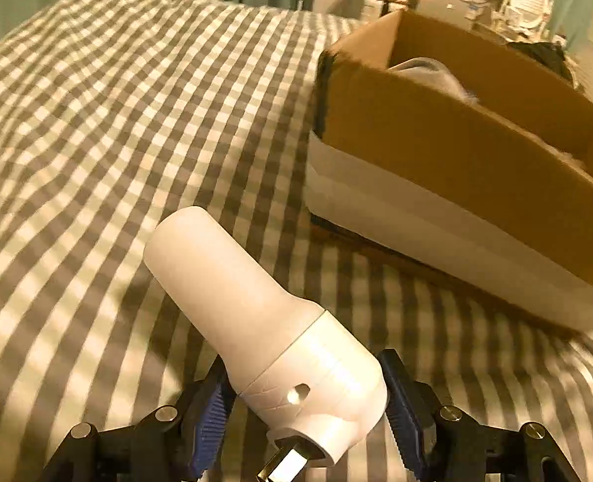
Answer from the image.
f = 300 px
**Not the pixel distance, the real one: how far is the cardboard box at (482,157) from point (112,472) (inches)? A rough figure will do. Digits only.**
7

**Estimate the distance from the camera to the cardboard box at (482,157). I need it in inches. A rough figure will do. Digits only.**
4

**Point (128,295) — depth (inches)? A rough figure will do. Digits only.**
5

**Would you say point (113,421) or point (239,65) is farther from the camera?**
point (239,65)

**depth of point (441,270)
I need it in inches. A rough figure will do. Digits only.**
7

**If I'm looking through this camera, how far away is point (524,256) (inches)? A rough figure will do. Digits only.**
5

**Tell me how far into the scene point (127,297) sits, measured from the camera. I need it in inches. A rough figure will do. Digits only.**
5

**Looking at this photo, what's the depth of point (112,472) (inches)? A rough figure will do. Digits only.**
2

